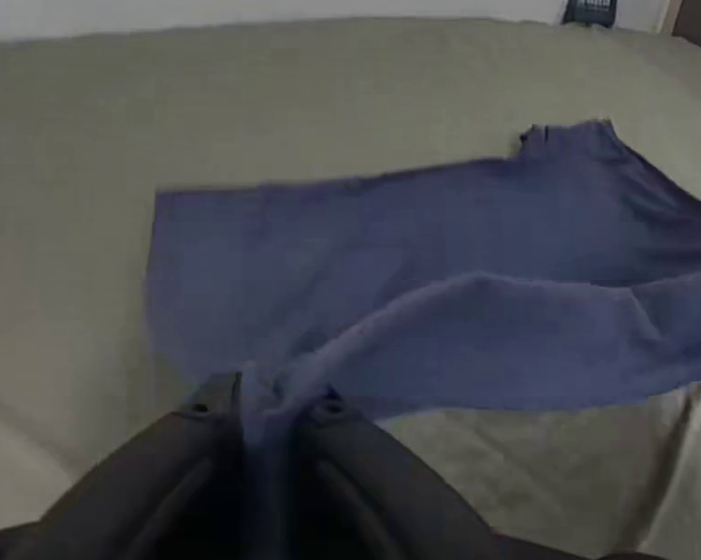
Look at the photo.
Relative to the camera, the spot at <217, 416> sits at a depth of 9.7 cm.
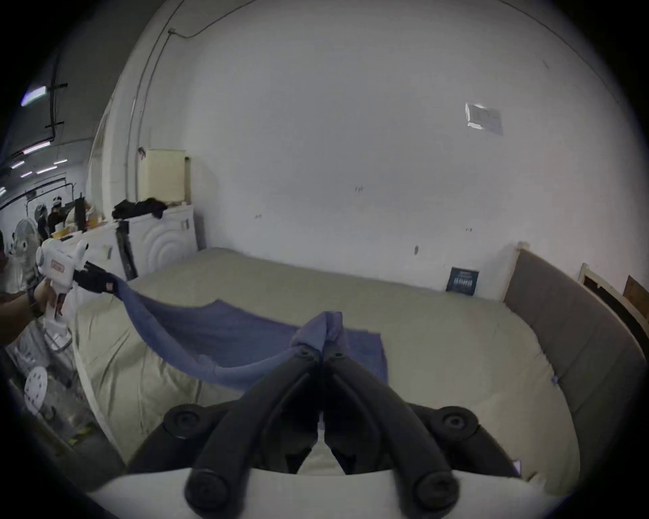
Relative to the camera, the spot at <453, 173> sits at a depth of 76.0 cm.
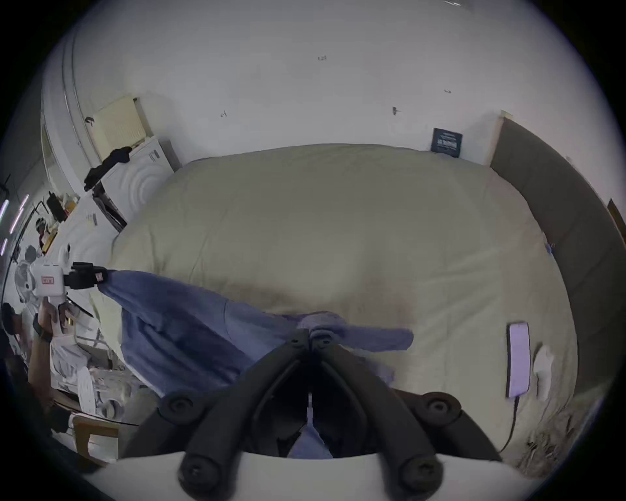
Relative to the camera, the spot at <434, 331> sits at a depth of 27.0 cm.
